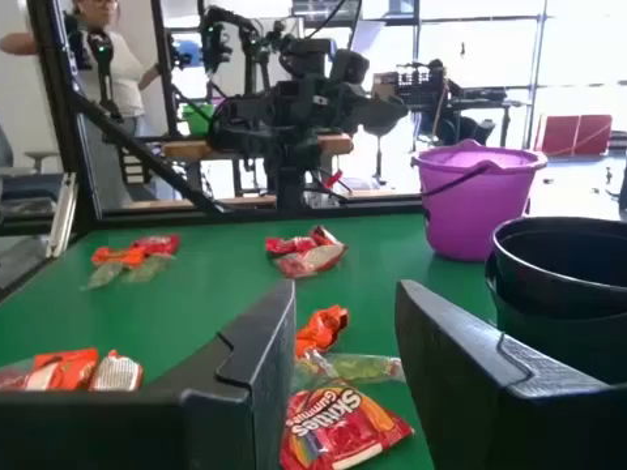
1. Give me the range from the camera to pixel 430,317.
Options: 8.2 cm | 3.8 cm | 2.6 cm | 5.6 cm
8.2 cm
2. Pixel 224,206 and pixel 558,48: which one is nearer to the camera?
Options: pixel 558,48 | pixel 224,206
pixel 224,206
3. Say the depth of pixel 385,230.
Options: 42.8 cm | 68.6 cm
68.6 cm
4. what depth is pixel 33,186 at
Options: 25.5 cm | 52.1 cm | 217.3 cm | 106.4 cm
217.3 cm
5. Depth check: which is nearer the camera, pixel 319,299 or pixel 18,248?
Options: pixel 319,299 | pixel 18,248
pixel 319,299
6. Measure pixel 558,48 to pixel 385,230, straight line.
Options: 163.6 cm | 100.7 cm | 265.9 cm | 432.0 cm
432.0 cm
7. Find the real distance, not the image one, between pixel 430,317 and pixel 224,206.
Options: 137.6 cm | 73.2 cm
73.2 cm
